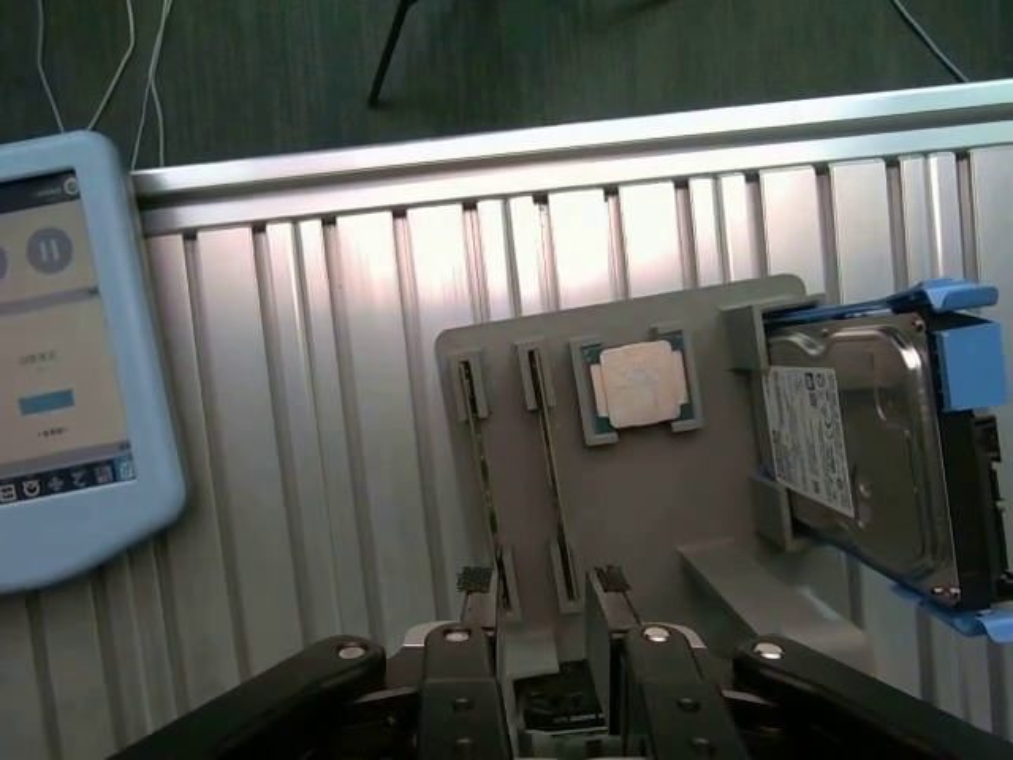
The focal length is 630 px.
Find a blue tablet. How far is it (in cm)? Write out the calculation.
Pixel: (65, 363)
Opposite edges: (94, 132), (94, 566)
Apparent size = 566 − 132 = 434 px
Real size ≈ 22.6 cm
Depth = focal length × real size / apparent size = 630 × 22.6 / 434 = 32.8 cm
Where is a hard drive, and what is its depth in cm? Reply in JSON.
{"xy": [853, 459], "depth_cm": 24.5}
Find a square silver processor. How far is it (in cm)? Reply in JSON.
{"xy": [640, 387], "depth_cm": 33.2}
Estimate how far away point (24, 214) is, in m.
0.32
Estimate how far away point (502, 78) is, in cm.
115.6
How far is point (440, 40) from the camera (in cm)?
115.2
